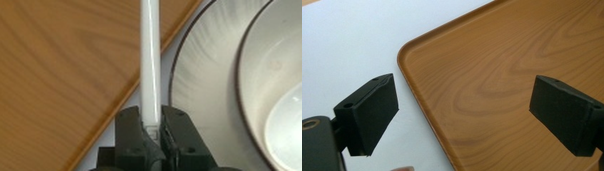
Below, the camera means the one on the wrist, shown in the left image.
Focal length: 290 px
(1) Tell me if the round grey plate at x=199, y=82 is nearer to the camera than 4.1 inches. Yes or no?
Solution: no
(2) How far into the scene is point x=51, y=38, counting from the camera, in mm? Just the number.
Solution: 210
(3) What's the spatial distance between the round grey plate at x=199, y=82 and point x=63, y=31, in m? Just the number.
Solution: 0.104
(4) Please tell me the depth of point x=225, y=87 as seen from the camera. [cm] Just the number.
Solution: 19.8
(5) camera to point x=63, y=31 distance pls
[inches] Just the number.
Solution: 8.4
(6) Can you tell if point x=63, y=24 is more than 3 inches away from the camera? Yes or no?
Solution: yes
